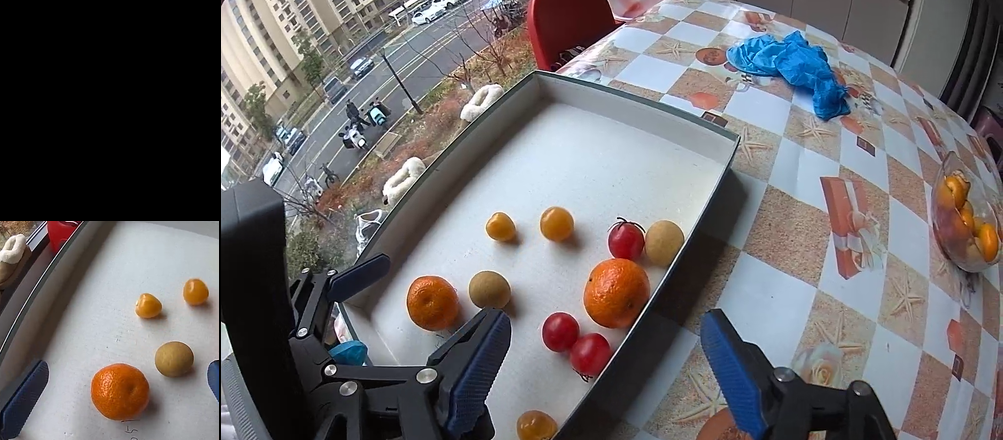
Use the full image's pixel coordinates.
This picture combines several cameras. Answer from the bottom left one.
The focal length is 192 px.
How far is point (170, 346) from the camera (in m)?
0.126
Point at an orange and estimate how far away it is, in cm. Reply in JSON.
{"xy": [120, 392], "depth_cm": 9.9}
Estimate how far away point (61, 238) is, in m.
0.792
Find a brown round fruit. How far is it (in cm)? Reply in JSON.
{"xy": [174, 358], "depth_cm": 12.0}
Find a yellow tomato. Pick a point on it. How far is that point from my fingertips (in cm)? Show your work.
Where the fingertips would meet: at (126, 355), depth ≈ 13.1 cm
Yellow tomato: at (195, 291), depth ≈ 15.3 cm
Forward = object depth - fingertip depth = 15.3 - 13.1 = 2.2 cm
Right of the fingertips ≈ 5.7 cm
Down from the fingertips ≈ -4.6 cm
Total distance = sqrt(forward^2 + right^2 + down^2) = sqrt(2.2^2 + 5.7^2 + (-4.6)^2) = 7.6 cm
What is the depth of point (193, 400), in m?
0.123
